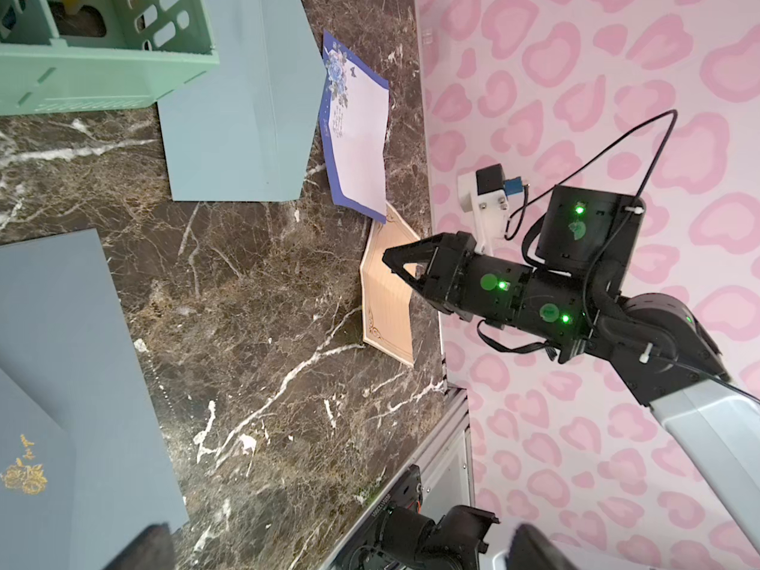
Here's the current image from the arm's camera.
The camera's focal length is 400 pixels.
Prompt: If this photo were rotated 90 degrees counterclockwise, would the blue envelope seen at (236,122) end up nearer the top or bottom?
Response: bottom

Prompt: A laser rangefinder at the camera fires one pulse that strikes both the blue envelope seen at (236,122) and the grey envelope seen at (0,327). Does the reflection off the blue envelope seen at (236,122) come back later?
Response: yes

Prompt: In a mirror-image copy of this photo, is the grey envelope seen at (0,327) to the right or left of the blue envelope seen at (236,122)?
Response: right

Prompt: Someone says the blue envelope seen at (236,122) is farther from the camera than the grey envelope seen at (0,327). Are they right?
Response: yes

